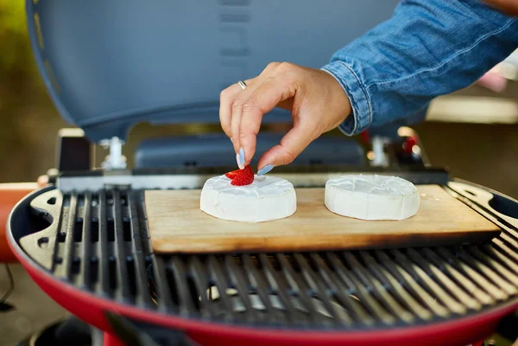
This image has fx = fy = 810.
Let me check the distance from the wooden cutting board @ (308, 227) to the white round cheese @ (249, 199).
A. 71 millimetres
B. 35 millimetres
A
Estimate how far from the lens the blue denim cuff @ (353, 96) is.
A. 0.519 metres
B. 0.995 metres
B
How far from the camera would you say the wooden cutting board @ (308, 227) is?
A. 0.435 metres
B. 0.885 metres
B
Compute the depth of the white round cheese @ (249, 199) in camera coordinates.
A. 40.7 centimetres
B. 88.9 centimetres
B
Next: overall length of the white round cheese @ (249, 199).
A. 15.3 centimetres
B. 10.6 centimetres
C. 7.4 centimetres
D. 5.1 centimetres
B
